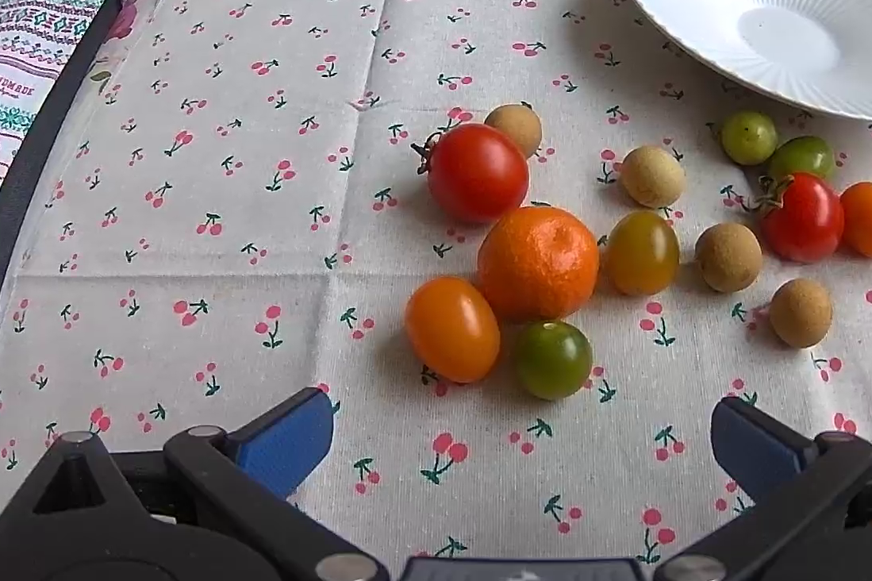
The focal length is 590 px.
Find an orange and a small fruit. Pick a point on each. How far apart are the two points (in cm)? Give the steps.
Orange: pixel (538, 261), depth ~ 19.7 cm
Small fruit: pixel (727, 251), depth ~ 21.2 cm
Gap in the image plane ~ 7.2 cm
Depth gap = 21.2 - 19.7 = 1.5 cm
Distance = sqrt(gap in the image plane**2 + depth gap**2) = sqrt(7.2**2 + 1.5**2) = 7.4 cm
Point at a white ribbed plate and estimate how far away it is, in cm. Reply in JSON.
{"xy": [780, 3], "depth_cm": 32.6}
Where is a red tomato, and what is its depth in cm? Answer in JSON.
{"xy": [802, 225], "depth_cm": 22.1}
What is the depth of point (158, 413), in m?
0.197
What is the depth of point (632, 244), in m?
0.213
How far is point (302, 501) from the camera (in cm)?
18.3
